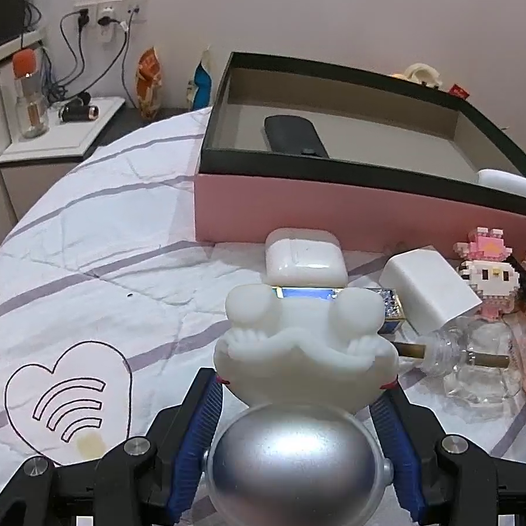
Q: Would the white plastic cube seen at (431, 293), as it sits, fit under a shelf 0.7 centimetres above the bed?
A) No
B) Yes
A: A)
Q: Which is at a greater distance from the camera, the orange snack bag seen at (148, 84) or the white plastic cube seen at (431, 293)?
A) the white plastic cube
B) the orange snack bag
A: B)
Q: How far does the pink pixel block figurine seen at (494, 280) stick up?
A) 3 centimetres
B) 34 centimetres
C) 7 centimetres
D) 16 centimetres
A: A)
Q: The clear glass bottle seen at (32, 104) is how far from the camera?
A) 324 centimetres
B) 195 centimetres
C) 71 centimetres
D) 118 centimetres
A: C)
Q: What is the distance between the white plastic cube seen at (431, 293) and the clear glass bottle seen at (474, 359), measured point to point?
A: 4 centimetres
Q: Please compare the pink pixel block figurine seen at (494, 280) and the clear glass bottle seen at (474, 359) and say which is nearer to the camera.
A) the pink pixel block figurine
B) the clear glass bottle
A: B)
